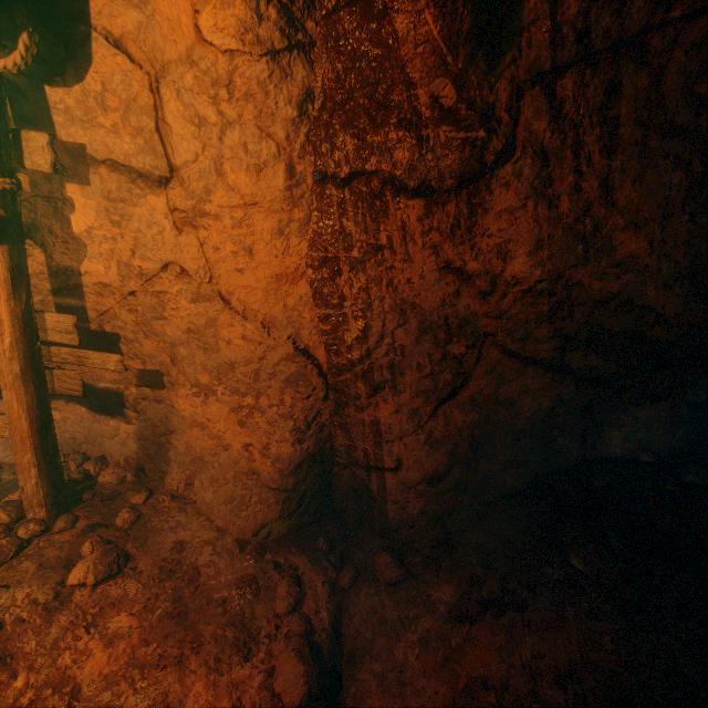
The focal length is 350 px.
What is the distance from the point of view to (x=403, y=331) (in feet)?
10.2

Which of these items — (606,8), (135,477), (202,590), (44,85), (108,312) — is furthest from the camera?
(135,477)

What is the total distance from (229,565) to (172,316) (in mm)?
2342

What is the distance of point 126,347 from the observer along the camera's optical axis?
3539 millimetres

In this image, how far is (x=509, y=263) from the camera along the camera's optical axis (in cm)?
294

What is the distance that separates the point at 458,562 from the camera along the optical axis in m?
3.21

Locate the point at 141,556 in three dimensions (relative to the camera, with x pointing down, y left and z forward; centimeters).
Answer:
(187, 196, 326)

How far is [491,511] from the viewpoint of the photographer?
11.8 feet

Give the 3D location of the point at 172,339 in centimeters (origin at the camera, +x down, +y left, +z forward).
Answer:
(-14, 176, 342)

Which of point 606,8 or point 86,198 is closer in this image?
point 606,8

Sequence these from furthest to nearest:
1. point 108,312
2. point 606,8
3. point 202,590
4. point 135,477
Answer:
point 135,477 > point 108,312 > point 202,590 > point 606,8

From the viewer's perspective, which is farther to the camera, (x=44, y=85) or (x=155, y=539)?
(x=155, y=539)

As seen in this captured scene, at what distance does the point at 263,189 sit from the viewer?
8.98 ft

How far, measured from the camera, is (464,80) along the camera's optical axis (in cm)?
229

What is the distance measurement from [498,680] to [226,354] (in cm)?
326

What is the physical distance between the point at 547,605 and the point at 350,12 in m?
4.49

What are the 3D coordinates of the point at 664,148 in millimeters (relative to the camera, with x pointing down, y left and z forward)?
(-1507, -2279, 2600)

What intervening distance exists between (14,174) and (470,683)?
4660 millimetres

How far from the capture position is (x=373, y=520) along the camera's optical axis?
3684mm

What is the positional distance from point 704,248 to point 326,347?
314 cm

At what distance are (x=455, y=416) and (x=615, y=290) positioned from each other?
5.73 ft

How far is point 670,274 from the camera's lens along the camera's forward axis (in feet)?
9.47
